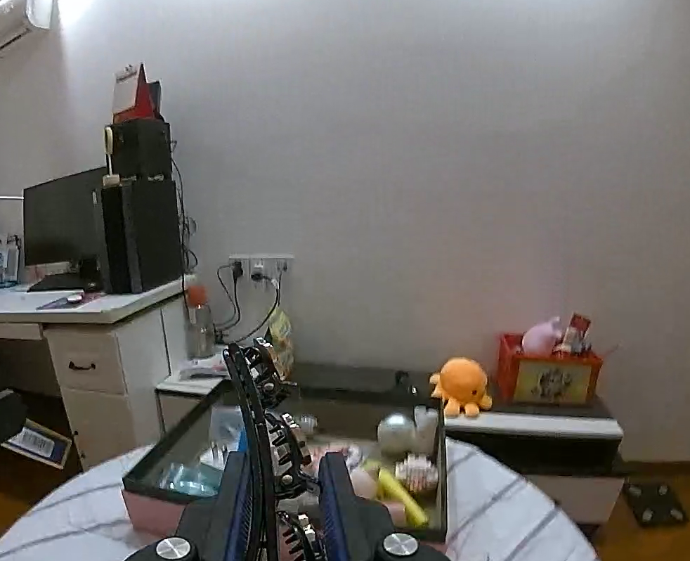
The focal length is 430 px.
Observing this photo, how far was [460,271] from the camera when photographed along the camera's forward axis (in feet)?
4.607

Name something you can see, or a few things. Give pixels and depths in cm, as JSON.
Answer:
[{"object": "black hair clip", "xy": [266, 431], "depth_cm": 11.4}, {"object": "red crate", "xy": [551, 370], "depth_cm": 119.0}, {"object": "orange plush", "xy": [464, 384], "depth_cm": 116.3}, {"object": "low dark bench", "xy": [536, 413], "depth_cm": 114.6}]

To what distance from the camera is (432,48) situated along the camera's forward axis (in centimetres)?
128.8

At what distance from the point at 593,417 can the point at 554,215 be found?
2.120 feet

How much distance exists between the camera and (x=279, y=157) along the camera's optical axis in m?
1.439

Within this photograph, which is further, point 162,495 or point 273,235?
point 273,235

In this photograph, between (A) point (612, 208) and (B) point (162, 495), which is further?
(A) point (612, 208)

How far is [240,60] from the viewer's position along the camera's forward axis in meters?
1.395

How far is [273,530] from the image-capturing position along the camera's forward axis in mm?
92

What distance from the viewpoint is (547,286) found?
53.52 inches

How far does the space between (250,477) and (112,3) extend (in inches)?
82.22

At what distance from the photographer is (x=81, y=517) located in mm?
308

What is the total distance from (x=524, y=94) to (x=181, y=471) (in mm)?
1436

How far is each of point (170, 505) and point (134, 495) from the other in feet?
0.124

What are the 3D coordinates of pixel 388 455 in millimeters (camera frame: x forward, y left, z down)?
(444, -52, 188)

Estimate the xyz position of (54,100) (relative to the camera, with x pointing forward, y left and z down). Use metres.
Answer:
(1.554, 1.275, -0.911)

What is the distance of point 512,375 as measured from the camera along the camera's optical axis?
1219 millimetres

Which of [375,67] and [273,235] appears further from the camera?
[273,235]
